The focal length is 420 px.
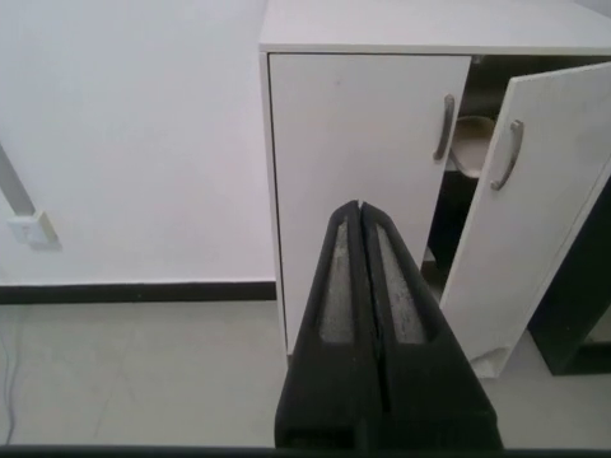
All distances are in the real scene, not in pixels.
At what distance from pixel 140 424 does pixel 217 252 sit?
404 millimetres

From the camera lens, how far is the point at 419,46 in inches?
17.62

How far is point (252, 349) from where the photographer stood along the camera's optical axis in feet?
3.321

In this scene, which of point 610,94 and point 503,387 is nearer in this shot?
point 610,94

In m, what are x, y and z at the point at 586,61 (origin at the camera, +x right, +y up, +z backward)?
(0.355, 0.212, -0.505)

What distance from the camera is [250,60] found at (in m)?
0.704

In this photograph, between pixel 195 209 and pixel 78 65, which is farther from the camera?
pixel 195 209

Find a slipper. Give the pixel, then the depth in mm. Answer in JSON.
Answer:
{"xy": [471, 144], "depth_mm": 656}

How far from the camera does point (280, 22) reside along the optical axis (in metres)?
0.497

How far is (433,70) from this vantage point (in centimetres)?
46.9

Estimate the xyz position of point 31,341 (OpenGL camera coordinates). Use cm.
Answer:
(-67.2, -27.7, -103.9)

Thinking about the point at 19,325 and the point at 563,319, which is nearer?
the point at 563,319

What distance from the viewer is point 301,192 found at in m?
0.568

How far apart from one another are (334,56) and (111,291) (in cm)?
89.4

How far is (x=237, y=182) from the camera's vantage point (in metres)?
0.880

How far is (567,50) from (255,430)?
0.857 m

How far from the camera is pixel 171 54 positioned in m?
0.713

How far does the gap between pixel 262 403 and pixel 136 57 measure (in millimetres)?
730
